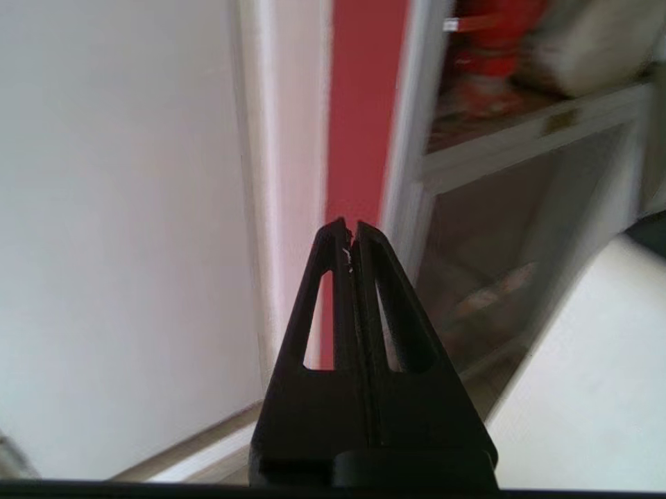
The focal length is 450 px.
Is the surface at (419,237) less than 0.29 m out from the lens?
no
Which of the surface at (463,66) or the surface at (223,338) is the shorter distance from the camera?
the surface at (463,66)
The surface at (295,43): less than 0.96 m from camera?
yes
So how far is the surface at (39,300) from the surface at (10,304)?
0.035 m
